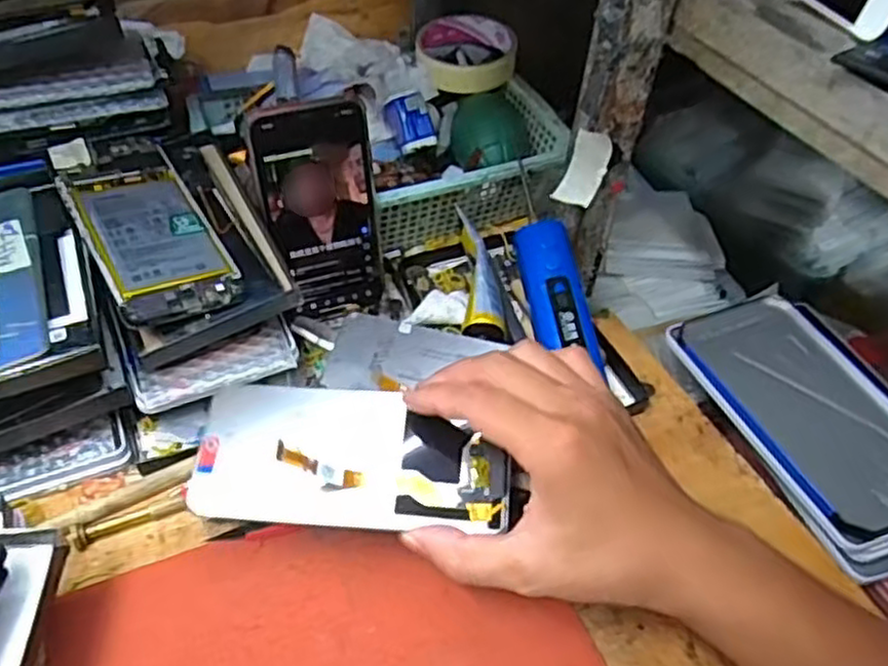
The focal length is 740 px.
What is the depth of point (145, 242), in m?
0.462
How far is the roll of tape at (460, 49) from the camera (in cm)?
62.9
